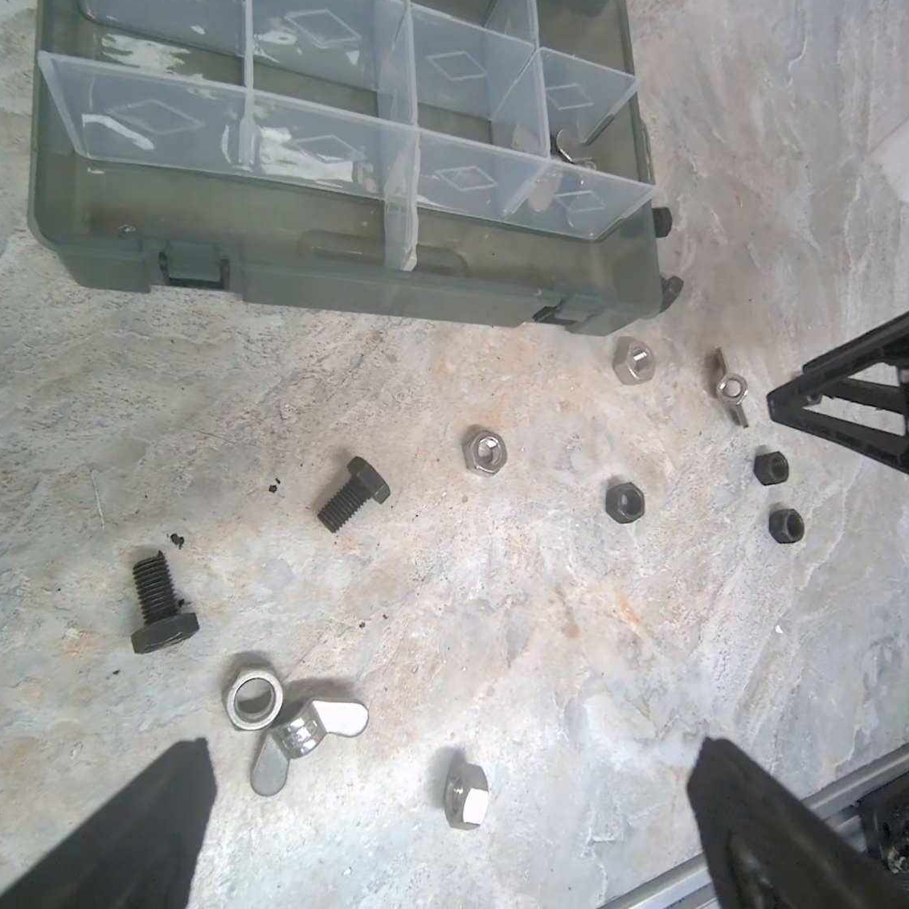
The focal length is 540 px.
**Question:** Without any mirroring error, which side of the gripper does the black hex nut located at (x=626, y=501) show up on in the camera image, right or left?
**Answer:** right

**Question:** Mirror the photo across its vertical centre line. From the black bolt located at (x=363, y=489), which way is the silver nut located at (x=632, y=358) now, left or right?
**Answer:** left

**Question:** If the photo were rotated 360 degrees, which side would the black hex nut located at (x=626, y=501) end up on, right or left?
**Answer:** right

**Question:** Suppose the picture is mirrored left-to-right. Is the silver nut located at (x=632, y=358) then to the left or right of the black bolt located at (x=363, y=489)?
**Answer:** left

